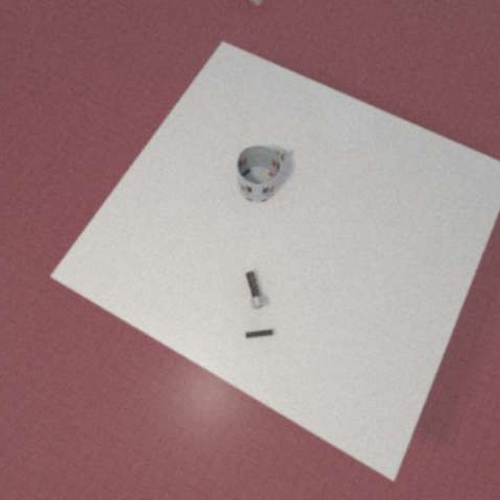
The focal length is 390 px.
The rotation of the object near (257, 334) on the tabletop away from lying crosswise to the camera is 7°.
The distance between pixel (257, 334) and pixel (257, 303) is 61 millimetres.
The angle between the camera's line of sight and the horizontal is 72°.
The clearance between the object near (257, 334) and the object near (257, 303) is 44 millimetres.
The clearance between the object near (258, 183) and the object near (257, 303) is 164 millimetres.
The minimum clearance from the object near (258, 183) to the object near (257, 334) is 284 millimetres.
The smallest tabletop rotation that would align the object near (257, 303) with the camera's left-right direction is 74°.
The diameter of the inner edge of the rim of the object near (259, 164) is 91 millimetres.
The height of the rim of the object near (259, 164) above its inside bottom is 83 millimetres.
